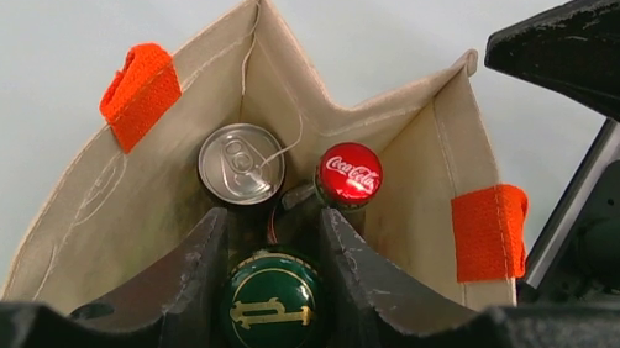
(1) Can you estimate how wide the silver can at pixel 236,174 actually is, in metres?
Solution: Just about 0.054m.
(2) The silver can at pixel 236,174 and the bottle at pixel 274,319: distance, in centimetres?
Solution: roughly 19.7cm
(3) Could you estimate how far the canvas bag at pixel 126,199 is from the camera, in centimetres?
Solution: About 24.1cm.
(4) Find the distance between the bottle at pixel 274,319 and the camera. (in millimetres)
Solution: About 105mm.
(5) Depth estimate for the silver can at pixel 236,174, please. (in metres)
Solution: Somewhere near 0.298m.
